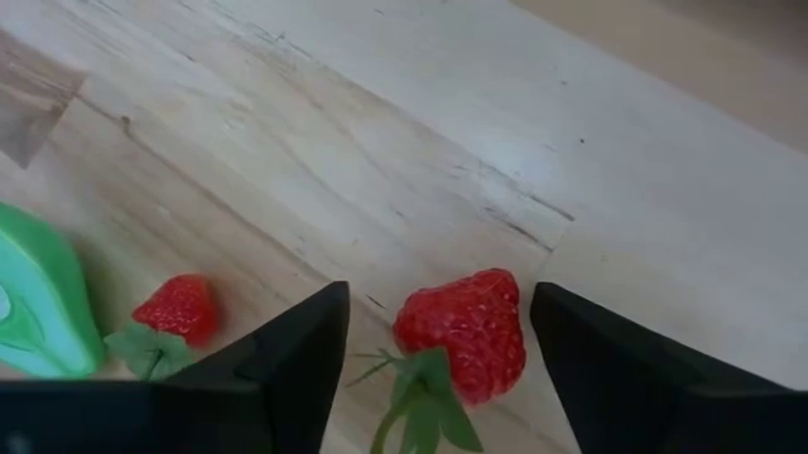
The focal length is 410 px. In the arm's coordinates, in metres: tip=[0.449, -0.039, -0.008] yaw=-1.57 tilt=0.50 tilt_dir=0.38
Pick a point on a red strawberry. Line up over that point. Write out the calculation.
Red strawberry: at (461, 331)
Going straight down, the gripper lands at: (445, 300)
Offset right in the picture ≈ 0.006 m
Offset up in the picture ≈ -0.005 m
Picture right, in the arm's axes = (cos(yaw), sin(yaw)) = (cos(-1.57), sin(-1.57)) = (0.001, -1.000)
Picture up, in the arm's axes = (-sin(yaw), cos(yaw)) = (1.000, 0.001)
Move = offset right · picture right + offset up · picture up = 0.006 · (0.001, -1.000) + (-0.005) · (1.000, 0.001) = (-0.005, -0.006) m
Goal = tip + move = (0.449, -0.039) + (-0.005, -0.006) = (0.444, -0.045) m
Distance to move = √((-0.005)² + (-0.006)²) = 0.008 m
Lined up before the move (within 0.02 m)? 0.008 < 0.02, so yes
